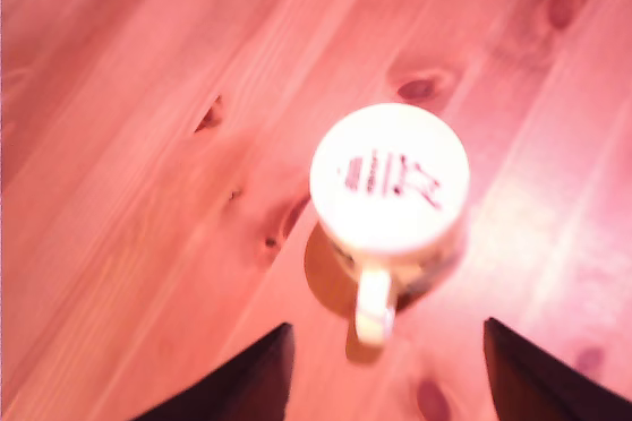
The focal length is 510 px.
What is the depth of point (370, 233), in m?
0.222
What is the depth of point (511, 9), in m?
0.341
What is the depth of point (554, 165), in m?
0.305
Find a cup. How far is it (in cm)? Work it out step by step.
Pixel: (389, 173)
Edge pixels: (329, 240), (467, 194)
Span in pixels = sqrt((467 - 329)**2 + (240 - 194)**2) = 145 px
True span ~ 6.4 cm
Distance = focal length * true span / span in pixels = 510 * 6.4 / 145 = 22.5 cm
